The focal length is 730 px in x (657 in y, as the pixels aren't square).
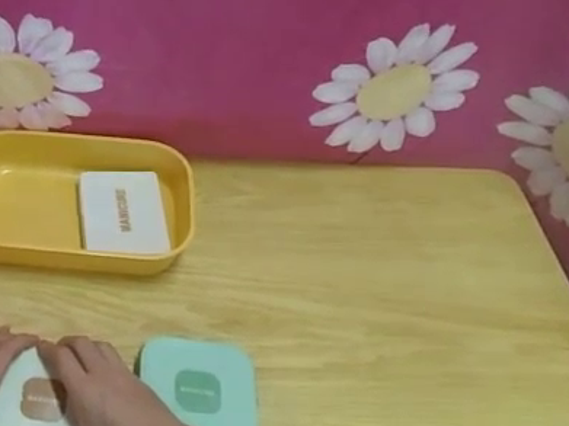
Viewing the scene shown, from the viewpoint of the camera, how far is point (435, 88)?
0.856 m

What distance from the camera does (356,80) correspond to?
79.7 cm

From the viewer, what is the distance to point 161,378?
0.685 m

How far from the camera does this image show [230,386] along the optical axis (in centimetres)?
70.2

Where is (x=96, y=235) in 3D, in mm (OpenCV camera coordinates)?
(-186, 30, 747)

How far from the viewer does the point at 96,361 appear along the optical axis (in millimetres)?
629

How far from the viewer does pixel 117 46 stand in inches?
26.58

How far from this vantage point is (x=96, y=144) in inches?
29.95

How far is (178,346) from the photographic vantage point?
2.328 ft

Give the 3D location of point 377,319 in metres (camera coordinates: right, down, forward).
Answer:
(0.085, 0.115, 0.826)

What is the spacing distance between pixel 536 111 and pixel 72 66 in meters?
0.498

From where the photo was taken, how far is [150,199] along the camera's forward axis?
0.793 m

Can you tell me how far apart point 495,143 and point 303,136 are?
0.231 m

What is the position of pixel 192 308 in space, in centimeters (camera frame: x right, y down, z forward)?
(-9.0, 10.8, 77.0)
